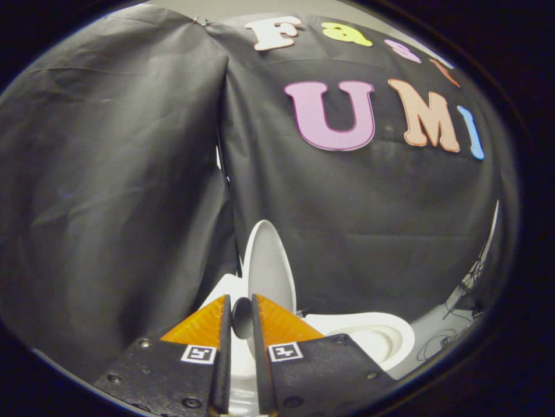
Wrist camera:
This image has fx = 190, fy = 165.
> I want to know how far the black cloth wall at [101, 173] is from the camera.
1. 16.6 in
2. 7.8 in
2.
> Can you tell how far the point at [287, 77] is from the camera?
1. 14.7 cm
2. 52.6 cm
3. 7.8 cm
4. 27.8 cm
2.
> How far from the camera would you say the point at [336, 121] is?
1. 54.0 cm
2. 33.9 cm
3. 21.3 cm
1.
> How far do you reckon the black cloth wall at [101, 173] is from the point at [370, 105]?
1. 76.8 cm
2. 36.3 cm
1.
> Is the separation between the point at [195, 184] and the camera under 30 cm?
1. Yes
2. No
2.
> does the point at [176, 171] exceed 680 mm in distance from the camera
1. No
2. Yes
1.
